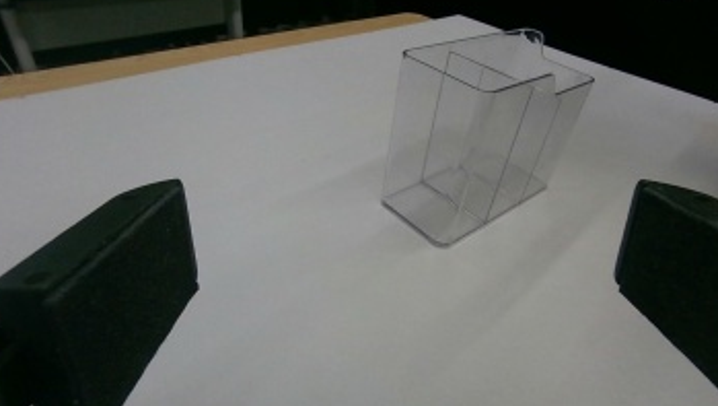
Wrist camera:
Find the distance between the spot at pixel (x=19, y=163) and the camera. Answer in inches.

Around 11.9 in.

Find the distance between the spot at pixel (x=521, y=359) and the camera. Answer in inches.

Around 8.3 in.

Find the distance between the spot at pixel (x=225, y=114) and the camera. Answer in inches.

Around 15.1 in.

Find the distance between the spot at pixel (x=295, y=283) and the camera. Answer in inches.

Around 9.4 in.

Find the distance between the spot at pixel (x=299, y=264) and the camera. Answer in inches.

Around 9.8 in.

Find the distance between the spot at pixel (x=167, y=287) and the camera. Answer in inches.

Around 3.3 in.

